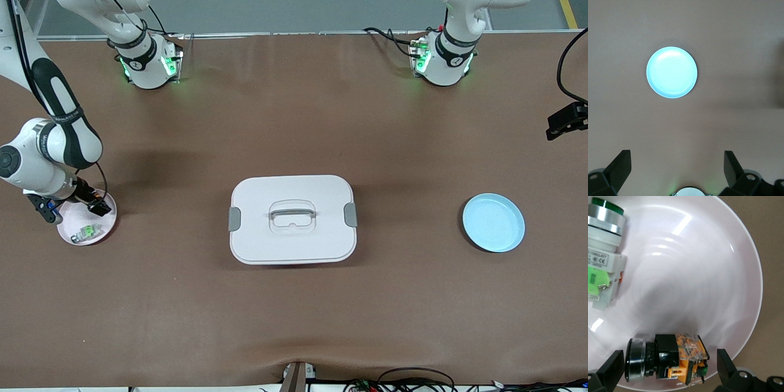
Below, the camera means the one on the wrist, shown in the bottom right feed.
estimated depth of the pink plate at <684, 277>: 15.1 centimeters
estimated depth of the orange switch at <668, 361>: 12.6 centimeters
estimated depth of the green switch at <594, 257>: 11.8 centimeters
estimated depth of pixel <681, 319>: 16.0 centimeters
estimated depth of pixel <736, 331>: 15.6 centimeters
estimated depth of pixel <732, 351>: 15.3 centimeters
